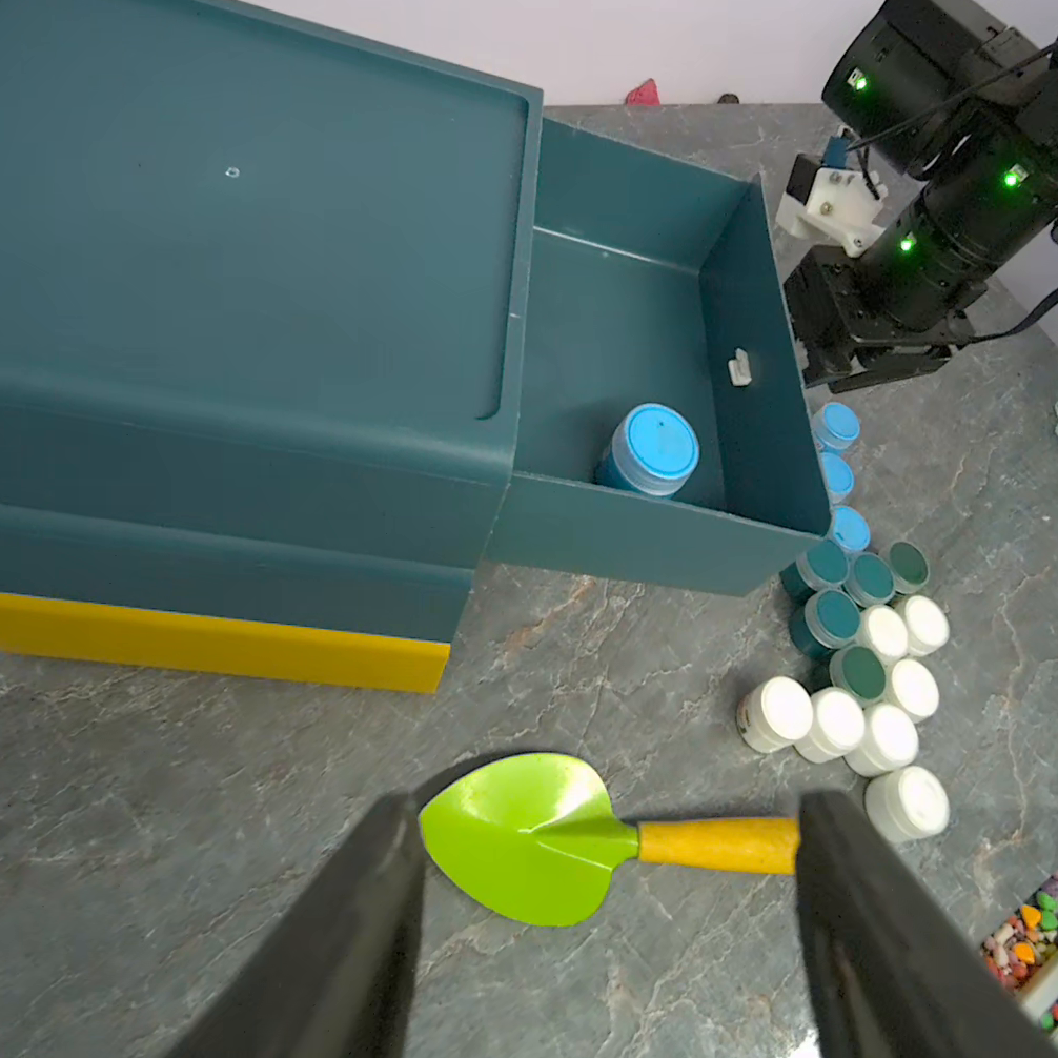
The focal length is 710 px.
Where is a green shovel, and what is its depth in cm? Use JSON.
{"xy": [526, 837], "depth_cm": 35.3}
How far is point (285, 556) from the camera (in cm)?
25.1
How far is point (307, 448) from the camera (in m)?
0.202
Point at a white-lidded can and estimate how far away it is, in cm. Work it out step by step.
Location: (772, 718)
Opposite edges: (740, 734), (809, 695)
Span in pixels = sqrt((809 - 740)^2 + (734 - 695)^2) = 79 px
True span ≈ 4.4 cm
Depth = focal length * true span / span in pixels = 710 * 4.4 / 79 = 39.5 cm
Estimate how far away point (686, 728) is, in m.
0.412
